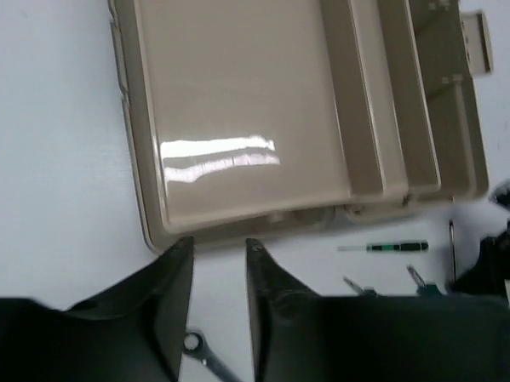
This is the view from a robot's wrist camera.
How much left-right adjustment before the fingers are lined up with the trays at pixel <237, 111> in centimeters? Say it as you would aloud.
right by one centimetre

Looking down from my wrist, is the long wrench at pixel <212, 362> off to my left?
yes

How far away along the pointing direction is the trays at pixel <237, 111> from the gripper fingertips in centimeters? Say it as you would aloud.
fifteen centimetres

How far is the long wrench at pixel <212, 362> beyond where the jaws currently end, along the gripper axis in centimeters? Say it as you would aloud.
four centimetres

